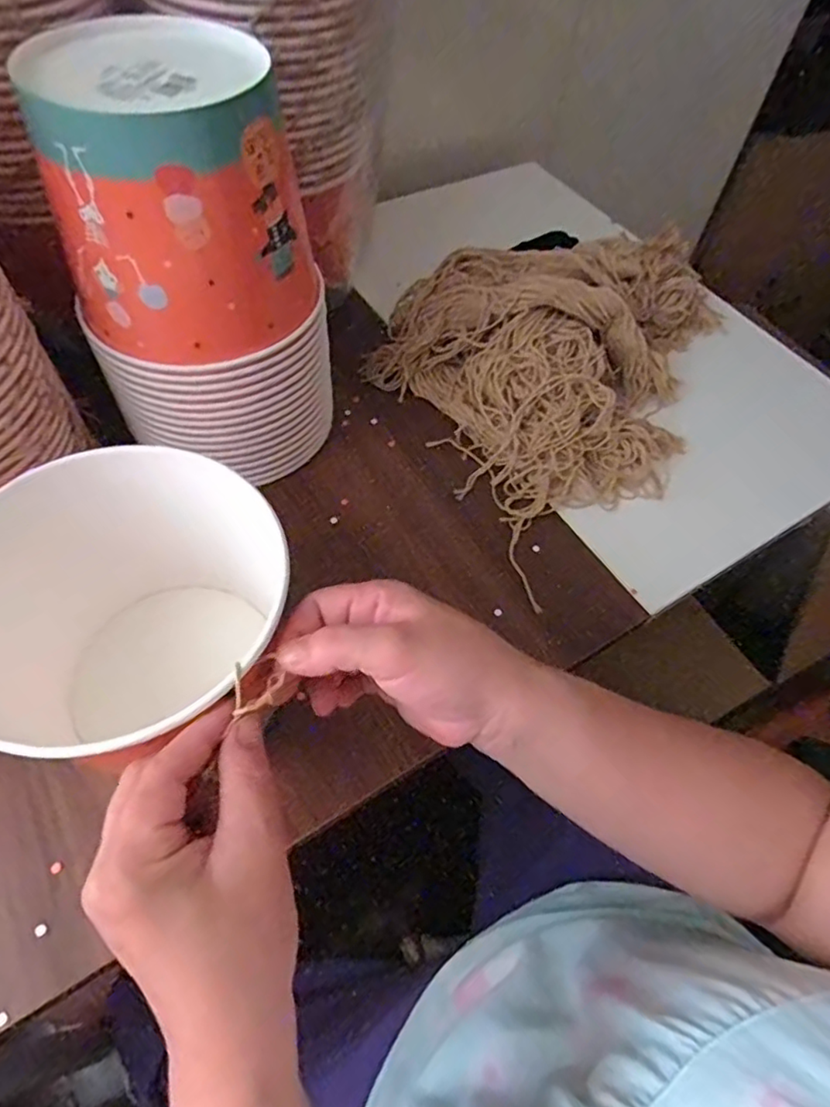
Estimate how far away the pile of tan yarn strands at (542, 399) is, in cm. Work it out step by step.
Edges: (475, 249), (658, 497)
Physical span ≈ 27.3 cm
Span in pixels = √((658 - 475)² + (497 - 249)²) = 308 px
Focal length ≈ 610 px
Distance = focal length · physical span / span in pixels = 610 · 27.3 / 308 = 54.1 cm
